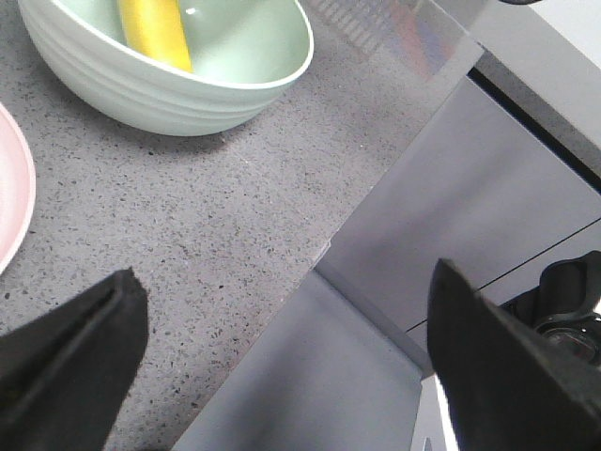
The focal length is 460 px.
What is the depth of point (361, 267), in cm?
122.8
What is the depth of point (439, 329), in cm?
10.5
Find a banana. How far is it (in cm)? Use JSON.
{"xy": [153, 27], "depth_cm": 31.8}
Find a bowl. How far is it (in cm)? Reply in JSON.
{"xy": [251, 46], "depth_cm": 37.8}
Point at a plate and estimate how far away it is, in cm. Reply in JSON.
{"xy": [17, 173], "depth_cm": 24.7}
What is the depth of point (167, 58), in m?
0.316
